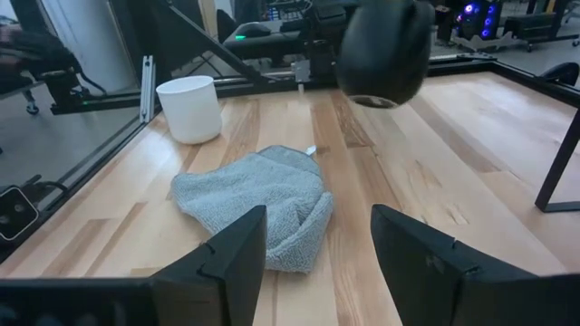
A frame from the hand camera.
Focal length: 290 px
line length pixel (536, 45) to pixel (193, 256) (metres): 5.29
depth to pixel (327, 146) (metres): 0.43
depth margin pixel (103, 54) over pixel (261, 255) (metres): 3.21
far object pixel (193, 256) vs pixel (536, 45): pixel (536, 45)
